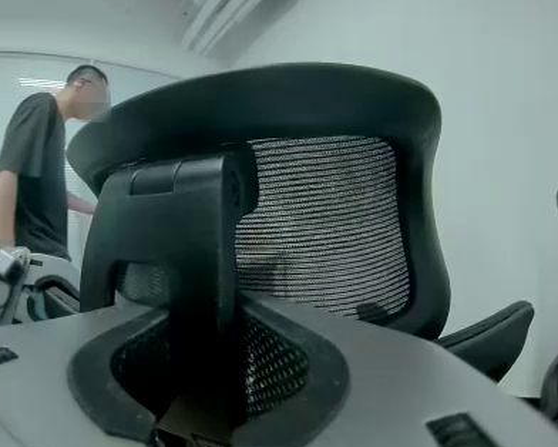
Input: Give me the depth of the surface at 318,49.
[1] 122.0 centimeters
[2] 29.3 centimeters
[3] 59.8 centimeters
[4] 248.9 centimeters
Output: 1
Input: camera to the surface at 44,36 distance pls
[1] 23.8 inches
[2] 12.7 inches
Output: 1
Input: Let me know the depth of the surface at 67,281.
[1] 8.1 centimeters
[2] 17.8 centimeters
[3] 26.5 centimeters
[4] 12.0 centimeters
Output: 2
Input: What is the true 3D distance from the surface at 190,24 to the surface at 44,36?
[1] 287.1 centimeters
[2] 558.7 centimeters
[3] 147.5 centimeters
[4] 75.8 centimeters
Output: 3
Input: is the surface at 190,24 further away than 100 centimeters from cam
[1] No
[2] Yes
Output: 2
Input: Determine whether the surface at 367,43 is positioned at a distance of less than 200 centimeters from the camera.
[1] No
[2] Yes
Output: 2
